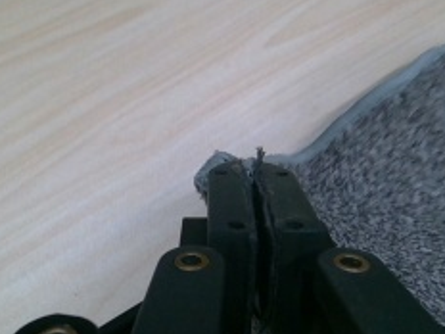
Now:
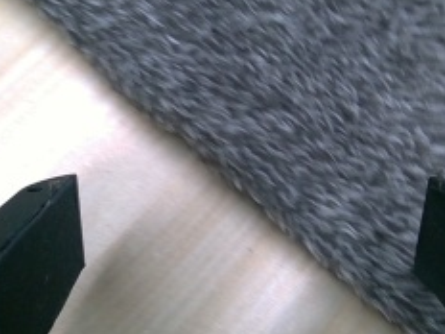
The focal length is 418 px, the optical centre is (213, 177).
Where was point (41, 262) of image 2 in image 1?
on the gripper
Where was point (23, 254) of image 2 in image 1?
on the gripper
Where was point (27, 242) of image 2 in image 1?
on the gripper
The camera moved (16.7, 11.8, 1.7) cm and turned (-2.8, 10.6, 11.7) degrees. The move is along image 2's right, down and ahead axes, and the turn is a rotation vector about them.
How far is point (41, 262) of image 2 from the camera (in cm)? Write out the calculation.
Same point in image 1: it moves with the camera, so can't triangulate
Depth by eye ≈ 7.6 cm
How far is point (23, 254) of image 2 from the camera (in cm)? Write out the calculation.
Same point in image 1: it moves with the camera, so can't triangulate
Depth by eye ≈ 7.0 cm
